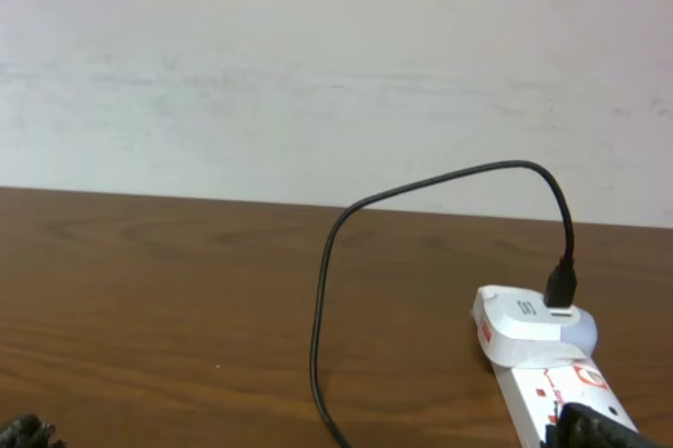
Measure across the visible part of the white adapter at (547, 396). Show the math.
Actual size ≈ 6.8 cm
Edges: (510, 411), (602, 375)
Size in pixels = √((602 - 510)² + (411 - 375)²) = 99 px
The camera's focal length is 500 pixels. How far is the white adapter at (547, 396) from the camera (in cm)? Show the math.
Distance = focal length · actual size / size in pixels = 500 · 6.8 / 99 = 34.3 cm
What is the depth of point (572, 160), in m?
0.56
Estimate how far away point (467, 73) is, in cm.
52.5
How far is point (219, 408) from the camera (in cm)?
33.0
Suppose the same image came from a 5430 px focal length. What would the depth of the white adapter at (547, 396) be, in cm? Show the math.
Distance = focal length · actual size / size in pixels = 5430 · 6.8 / 99 = 373.0 cm
